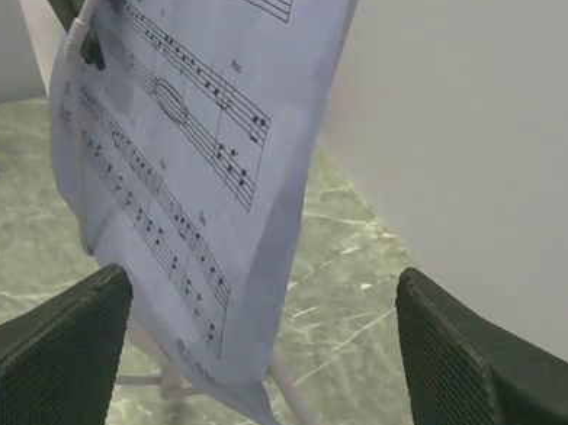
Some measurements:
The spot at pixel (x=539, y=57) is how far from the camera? about 600 mm
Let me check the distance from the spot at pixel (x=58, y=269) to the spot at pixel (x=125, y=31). about 591 mm
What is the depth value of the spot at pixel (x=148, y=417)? about 635 mm
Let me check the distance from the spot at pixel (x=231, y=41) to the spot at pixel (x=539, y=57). about 536 mm
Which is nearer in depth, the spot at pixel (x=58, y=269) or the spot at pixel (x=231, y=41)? the spot at pixel (x=231, y=41)
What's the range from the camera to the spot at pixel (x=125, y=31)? about 209 mm
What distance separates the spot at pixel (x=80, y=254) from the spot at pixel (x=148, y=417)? about 227 mm
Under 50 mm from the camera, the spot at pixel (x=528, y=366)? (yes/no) no
